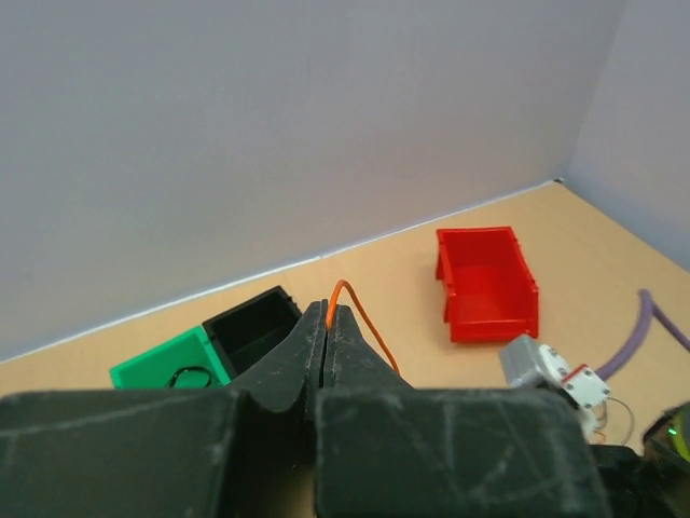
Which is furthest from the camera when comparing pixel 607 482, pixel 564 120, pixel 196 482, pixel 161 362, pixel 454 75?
pixel 564 120

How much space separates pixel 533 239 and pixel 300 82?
48.4 cm

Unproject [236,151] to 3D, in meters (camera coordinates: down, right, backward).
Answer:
(-0.155, -0.153, -0.577)

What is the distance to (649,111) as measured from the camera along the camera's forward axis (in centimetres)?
68.4

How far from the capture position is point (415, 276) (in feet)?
2.32

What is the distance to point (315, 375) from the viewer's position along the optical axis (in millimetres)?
84

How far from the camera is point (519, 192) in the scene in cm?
85.7

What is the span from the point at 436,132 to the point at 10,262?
642 millimetres

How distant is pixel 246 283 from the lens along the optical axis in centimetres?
72.1

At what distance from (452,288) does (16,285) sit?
600mm

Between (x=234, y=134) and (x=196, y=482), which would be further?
(x=234, y=134)

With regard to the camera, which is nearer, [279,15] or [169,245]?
[279,15]

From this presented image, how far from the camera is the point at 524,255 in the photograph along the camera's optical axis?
0.73 m

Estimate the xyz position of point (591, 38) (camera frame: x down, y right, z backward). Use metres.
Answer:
(-0.372, 0.399, -0.684)

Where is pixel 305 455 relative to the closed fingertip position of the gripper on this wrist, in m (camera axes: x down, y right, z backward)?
(0.010, 0.000, 0.091)

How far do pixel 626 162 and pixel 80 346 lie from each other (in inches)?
38.11

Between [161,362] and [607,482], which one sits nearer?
[607,482]

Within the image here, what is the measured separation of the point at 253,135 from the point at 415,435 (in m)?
0.59

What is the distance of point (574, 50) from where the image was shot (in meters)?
0.69

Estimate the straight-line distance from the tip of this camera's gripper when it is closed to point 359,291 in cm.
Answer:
54.2

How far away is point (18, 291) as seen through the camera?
0.58 meters

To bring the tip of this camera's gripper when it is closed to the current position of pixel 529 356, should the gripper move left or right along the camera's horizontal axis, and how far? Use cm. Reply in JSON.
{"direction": "right", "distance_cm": 12.4}

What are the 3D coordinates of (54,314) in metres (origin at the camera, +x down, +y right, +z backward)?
(0.074, -0.440, -0.626)

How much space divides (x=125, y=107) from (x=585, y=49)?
2.326ft

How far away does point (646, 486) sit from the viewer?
258mm

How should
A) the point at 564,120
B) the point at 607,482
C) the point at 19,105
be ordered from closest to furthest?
1. the point at 607,482
2. the point at 19,105
3. the point at 564,120

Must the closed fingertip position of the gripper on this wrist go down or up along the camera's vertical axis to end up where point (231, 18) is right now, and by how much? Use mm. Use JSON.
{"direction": "up", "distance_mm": 293}
